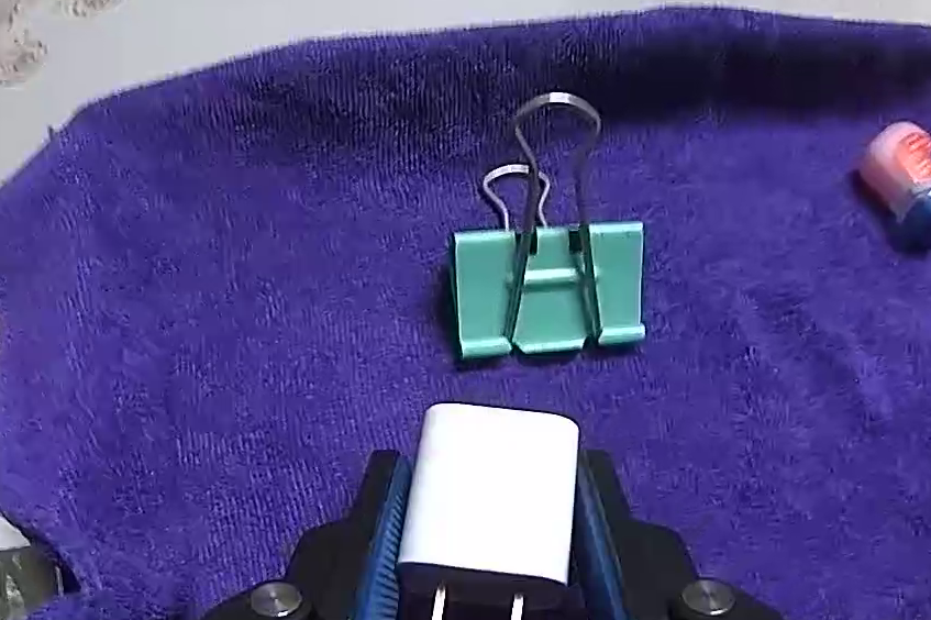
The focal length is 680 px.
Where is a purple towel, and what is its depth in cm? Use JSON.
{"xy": [868, 435], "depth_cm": 14.1}
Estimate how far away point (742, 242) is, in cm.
16.8
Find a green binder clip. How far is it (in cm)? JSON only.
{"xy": [544, 286], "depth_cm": 14.0}
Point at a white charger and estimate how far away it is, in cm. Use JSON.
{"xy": [496, 475], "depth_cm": 10.3}
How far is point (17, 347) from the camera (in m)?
0.11
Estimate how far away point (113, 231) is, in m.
0.13
